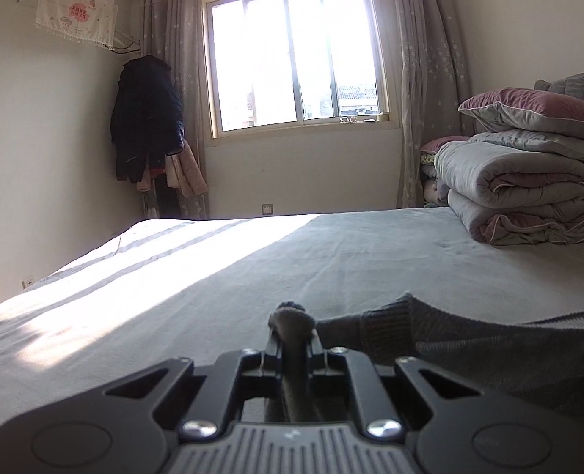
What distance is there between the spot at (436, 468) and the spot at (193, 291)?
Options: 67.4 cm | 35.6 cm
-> 67.4 cm
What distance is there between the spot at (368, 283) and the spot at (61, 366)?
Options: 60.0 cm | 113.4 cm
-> 60.0 cm
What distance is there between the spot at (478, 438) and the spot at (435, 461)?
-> 1.2 cm
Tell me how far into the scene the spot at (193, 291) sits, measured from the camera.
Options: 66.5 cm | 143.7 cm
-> 66.5 cm
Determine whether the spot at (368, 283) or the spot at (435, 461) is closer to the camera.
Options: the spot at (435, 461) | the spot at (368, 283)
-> the spot at (435, 461)
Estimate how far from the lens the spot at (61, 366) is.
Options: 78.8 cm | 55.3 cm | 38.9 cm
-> 38.9 cm
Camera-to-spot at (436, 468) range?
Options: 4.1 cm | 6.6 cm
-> 4.1 cm
